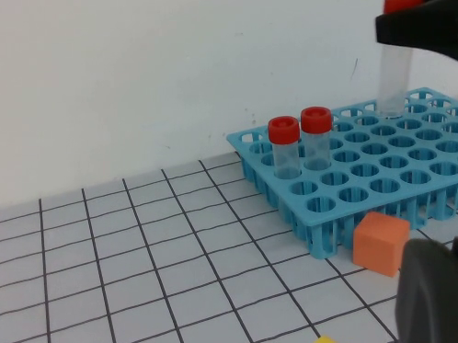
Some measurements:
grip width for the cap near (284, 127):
2.8 cm
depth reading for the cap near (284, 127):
51.4 cm
